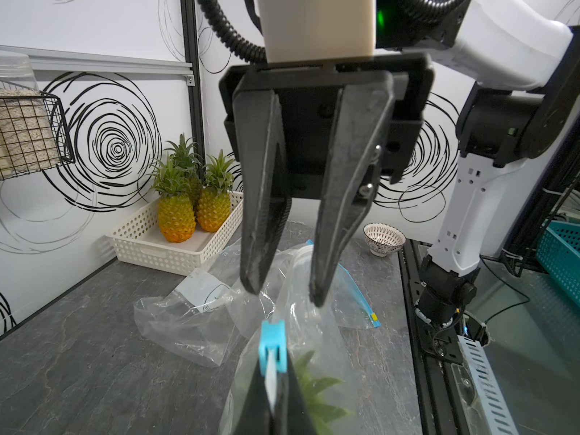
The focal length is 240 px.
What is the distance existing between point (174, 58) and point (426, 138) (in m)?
0.757

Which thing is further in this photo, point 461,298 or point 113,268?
point 113,268

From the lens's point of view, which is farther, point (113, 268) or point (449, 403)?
point (113, 268)

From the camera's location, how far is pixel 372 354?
463 millimetres

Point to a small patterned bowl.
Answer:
[384, 237]

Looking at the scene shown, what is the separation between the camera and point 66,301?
0.474 m

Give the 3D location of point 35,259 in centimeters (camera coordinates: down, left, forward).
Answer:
(8.0, 52.2, 45.8)

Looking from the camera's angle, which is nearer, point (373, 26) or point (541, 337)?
point (373, 26)

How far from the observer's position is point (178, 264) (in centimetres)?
55.3

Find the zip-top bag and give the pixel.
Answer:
(308, 339)

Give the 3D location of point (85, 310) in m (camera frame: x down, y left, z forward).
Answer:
(0.178, 0.419, 0.464)

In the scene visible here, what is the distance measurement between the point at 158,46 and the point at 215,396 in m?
0.789

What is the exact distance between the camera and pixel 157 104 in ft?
2.232

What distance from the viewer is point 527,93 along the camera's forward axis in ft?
1.035

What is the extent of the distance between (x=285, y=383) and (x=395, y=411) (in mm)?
425

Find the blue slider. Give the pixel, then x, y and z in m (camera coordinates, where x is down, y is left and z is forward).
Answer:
(272, 340), at (0.039, 0.006, 0.082)

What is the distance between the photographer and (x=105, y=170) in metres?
0.569

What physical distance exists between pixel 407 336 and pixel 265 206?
0.526 m

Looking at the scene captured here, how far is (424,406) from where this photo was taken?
15.69 inches

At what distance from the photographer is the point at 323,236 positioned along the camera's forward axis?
8.9 cm
